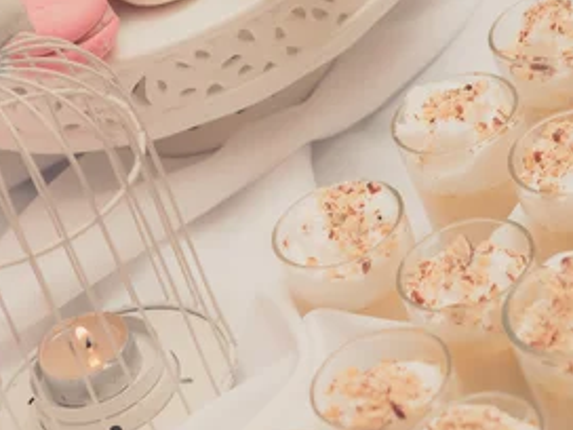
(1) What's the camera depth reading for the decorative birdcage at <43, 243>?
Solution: 0.864 m
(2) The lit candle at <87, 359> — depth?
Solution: 0.782 m
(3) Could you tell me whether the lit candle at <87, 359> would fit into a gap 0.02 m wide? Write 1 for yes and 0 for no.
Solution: 0
